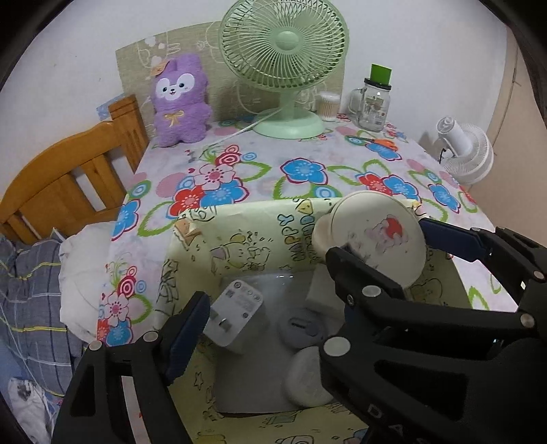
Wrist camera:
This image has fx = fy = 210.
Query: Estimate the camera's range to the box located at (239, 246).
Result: 16.4 cm
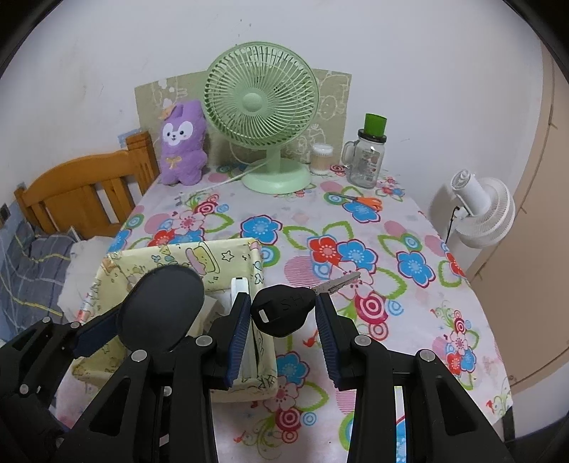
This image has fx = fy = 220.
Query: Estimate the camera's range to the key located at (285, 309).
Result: 11.8 cm
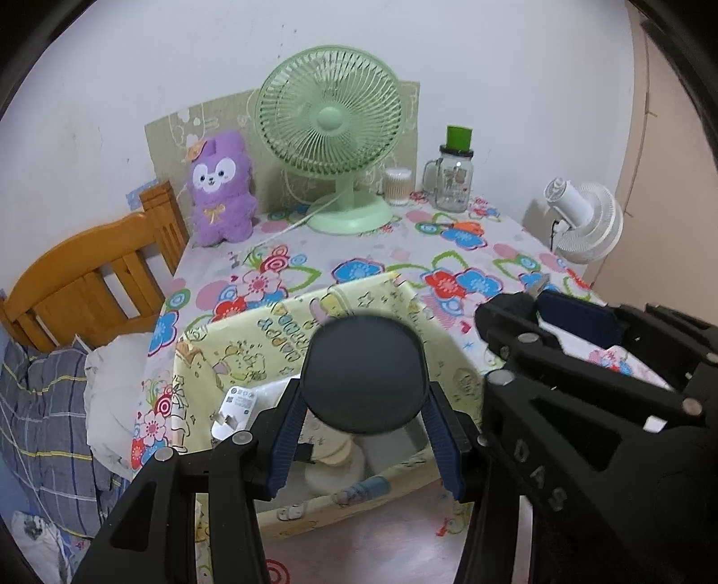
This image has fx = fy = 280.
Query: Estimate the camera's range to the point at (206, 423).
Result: 16.8 cm
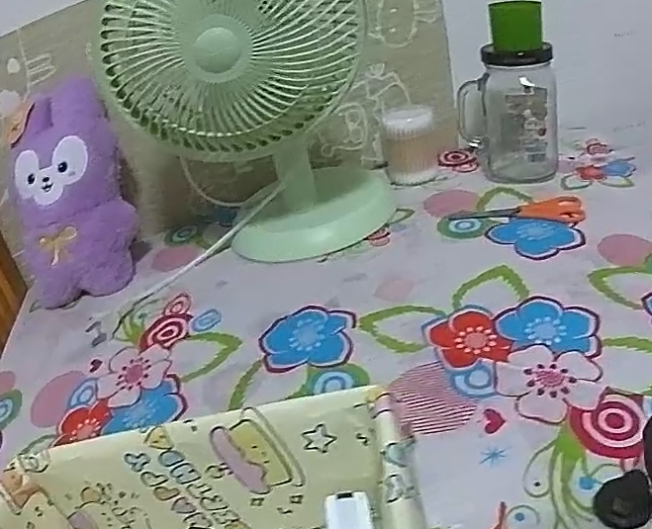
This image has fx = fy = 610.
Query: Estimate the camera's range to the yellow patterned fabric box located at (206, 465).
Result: 26.2 cm
